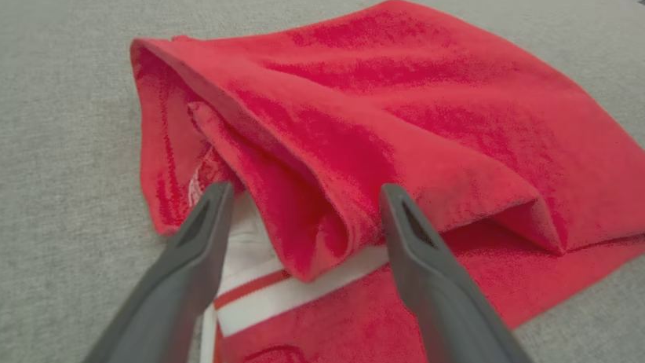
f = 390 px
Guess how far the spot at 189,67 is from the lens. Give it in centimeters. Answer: Depth: 14.6 centimeters.
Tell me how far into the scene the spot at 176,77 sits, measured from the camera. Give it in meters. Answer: 0.172 meters.
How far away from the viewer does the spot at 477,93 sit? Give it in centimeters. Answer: Close to 17.6 centimeters.
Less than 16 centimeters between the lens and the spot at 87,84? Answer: No
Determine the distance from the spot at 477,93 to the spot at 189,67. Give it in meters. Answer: Just about 0.126 meters.
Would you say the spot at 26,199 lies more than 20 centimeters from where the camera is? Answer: No
